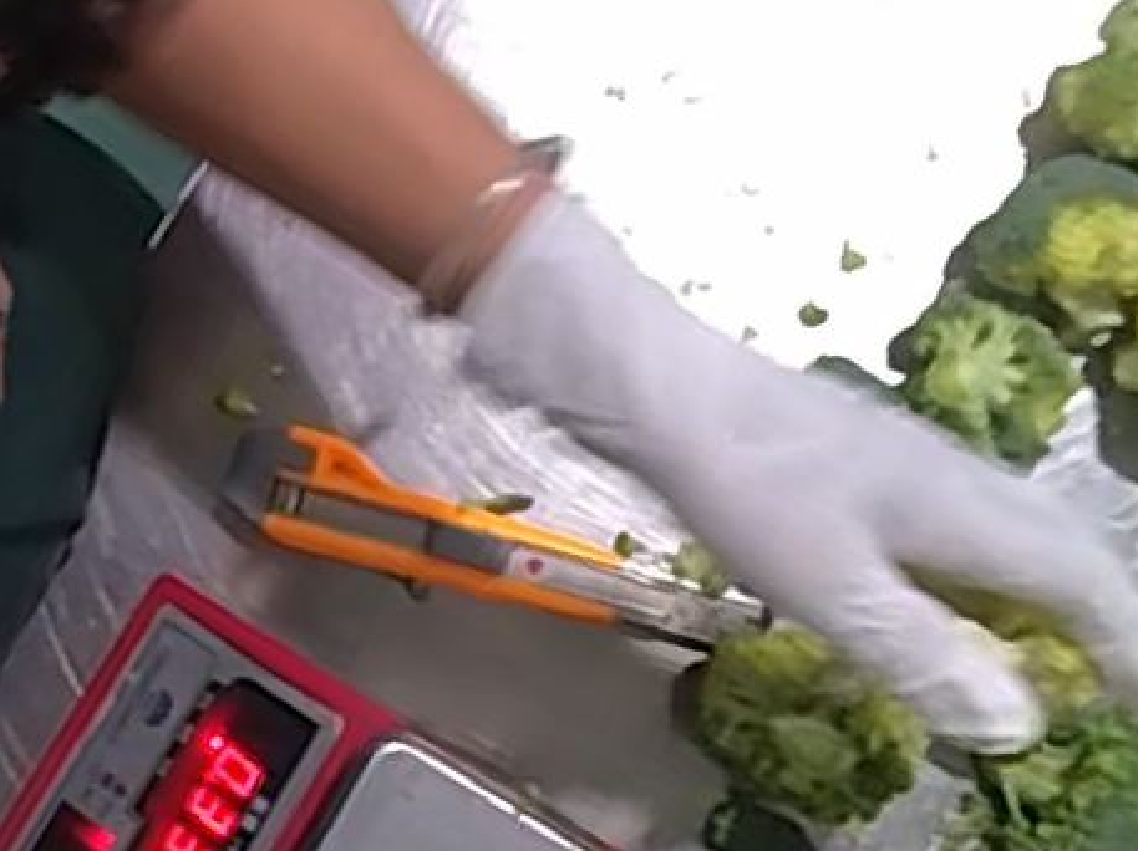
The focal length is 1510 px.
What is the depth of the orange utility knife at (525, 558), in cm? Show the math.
Edge pixels: (234, 449), (758, 624)
Physical span across the line of sight: about 19.0 cm
Span in the image = sqrt((758 - 234)^2 + (624 - 449)^2) = 552 px
Distance from the camera = focal length * physical span / span in the image = 1510 * 19.0 / 552 = 52.0 cm
